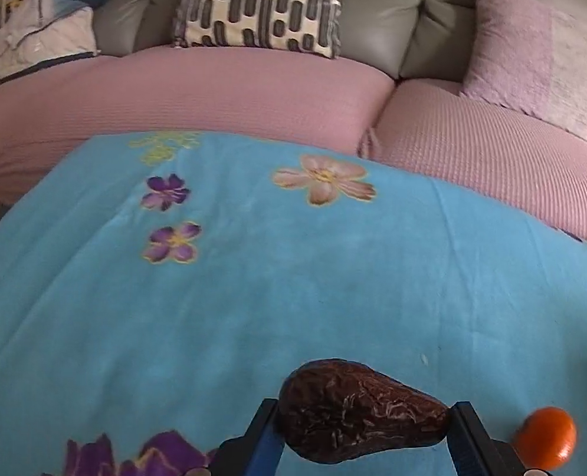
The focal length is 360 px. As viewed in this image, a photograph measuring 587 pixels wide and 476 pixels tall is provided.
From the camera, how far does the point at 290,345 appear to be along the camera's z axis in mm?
192

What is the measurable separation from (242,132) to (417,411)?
1.285 feet

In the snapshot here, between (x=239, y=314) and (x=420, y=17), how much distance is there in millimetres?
908

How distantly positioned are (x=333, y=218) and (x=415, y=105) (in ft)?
1.316

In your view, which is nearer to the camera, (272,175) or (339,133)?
(272,175)

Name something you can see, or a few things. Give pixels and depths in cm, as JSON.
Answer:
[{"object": "dark brown wrinkled fruit", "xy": [357, 418], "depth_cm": 9.2}, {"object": "blue flowered cloth", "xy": [298, 280], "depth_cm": 22.8}, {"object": "small orange", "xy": [545, 437], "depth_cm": 12.4}]

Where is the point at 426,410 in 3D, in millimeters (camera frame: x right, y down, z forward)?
(39, 51, 92)

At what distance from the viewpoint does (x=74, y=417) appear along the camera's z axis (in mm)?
148

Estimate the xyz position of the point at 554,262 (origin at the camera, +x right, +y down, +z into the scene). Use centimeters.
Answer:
(22.8, 1.2, 26.0)

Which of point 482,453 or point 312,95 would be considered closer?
point 482,453

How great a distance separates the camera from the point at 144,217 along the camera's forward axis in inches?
10.51

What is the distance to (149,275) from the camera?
0.738 ft

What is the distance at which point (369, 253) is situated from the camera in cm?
25.1

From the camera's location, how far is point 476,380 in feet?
0.581

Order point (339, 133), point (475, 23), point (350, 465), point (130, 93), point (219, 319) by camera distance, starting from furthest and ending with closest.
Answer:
point (475, 23), point (130, 93), point (339, 133), point (219, 319), point (350, 465)

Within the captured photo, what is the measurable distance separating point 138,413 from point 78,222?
0.173 m

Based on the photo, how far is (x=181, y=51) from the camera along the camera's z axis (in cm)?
70.1

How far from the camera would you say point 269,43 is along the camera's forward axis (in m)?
0.701
